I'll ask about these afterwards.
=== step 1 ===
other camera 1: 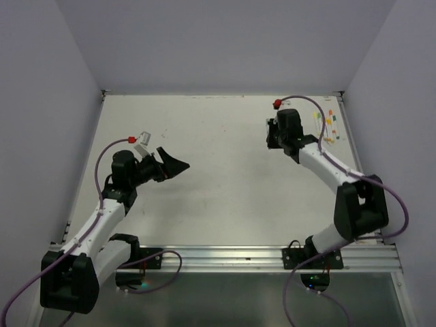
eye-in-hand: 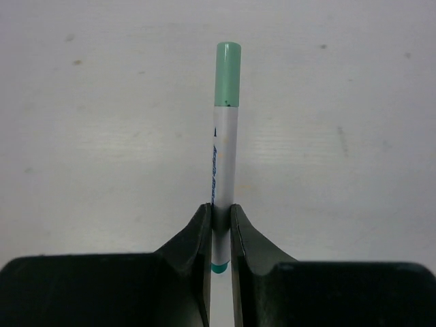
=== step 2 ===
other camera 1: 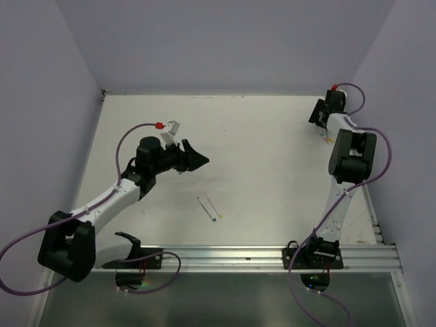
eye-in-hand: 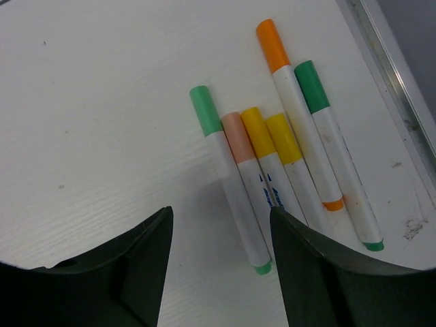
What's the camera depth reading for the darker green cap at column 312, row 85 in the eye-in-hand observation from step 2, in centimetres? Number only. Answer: 16
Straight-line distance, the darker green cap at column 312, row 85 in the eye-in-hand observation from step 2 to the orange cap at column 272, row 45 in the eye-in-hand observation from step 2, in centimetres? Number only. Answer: 3
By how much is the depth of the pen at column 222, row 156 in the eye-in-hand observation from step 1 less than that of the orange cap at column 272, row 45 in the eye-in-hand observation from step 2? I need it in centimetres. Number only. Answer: 2
